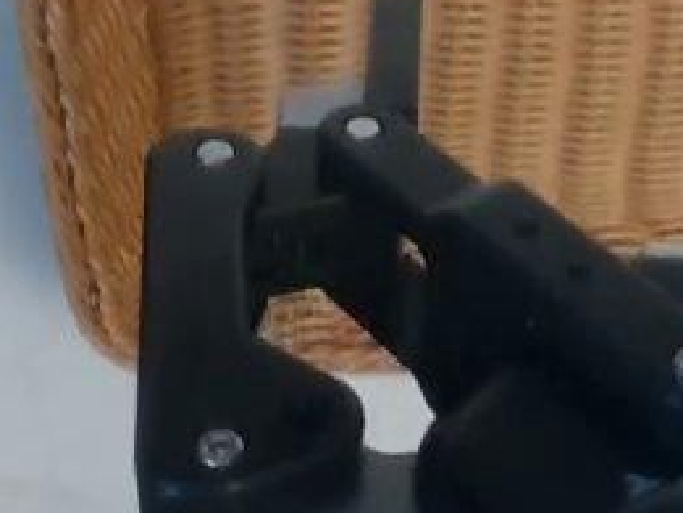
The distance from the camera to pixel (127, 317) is 22.1 in.
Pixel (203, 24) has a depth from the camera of 21.0 in.
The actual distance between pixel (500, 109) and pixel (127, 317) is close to 5.8 in.
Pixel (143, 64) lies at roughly 21.2 in from the camera.
